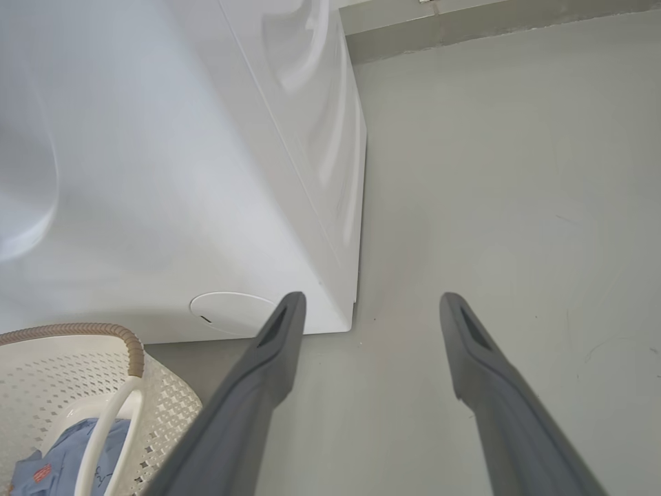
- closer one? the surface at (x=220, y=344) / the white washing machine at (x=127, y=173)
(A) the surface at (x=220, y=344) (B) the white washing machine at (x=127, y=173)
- (B) the white washing machine at (x=127, y=173)
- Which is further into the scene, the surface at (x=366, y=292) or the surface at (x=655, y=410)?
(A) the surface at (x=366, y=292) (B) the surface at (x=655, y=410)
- (A) the surface at (x=366, y=292)
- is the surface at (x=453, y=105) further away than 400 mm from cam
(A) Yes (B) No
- (A) Yes
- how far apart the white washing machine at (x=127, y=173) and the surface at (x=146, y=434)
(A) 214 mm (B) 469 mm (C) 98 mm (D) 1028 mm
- (A) 214 mm
